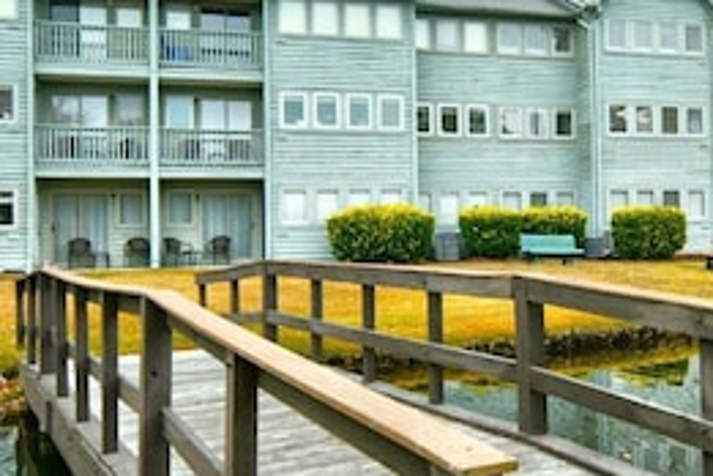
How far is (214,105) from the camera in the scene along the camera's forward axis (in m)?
25.7

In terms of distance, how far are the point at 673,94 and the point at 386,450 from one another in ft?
90.1

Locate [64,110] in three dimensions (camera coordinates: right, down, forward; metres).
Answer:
(-8.34, -3.76, 24.83)

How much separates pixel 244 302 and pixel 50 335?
8.25m

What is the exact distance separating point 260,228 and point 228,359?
22710mm

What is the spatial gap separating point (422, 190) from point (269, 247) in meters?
5.25

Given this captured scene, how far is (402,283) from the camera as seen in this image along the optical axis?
22.7 feet

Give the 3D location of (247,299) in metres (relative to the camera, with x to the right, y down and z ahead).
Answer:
(-2.16, 1.19, 17.51)

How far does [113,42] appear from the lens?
23.6 meters

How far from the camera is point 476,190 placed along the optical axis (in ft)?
86.9

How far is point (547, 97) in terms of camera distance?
2701 centimetres

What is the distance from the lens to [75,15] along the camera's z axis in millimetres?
24499

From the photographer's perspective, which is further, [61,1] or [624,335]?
[61,1]

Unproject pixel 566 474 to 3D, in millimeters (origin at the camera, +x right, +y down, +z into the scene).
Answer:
(1278, 1403, 5072)

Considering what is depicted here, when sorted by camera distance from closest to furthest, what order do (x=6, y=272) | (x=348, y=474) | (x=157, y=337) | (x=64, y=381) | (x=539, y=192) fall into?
(x=157, y=337), (x=348, y=474), (x=64, y=381), (x=6, y=272), (x=539, y=192)

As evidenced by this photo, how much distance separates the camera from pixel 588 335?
13.8 metres

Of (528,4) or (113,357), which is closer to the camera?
(113,357)

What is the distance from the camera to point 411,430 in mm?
2191

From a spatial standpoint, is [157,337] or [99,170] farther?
[99,170]

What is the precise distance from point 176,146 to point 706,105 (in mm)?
17428

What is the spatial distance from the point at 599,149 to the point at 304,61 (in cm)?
983

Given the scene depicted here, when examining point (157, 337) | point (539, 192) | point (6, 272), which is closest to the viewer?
point (157, 337)

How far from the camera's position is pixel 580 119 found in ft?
88.8
